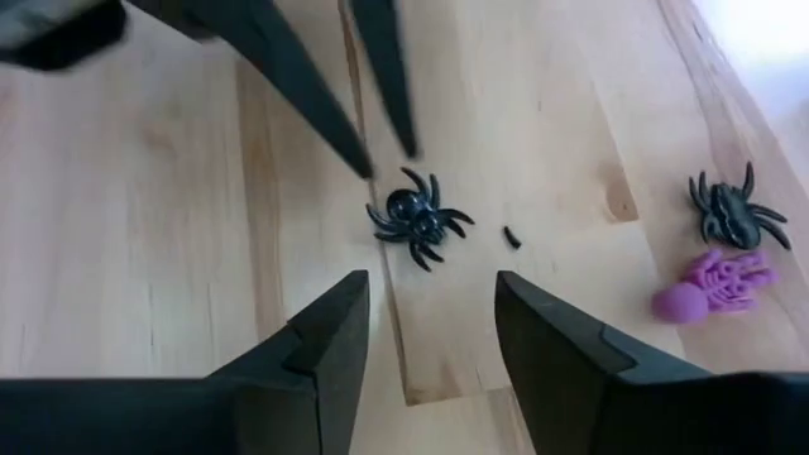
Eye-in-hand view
If the small purple trinket at column 714, row 288 is struck on the side facing toward the tiny black plastic spider trinket at column 417, row 223, which way does it get knocked from the camera's view, right or left?
Answer:
Right
Taking the gripper as zero, is the small purple trinket at column 714, row 288's sideways error toward the camera's left or right?
Answer:
Right
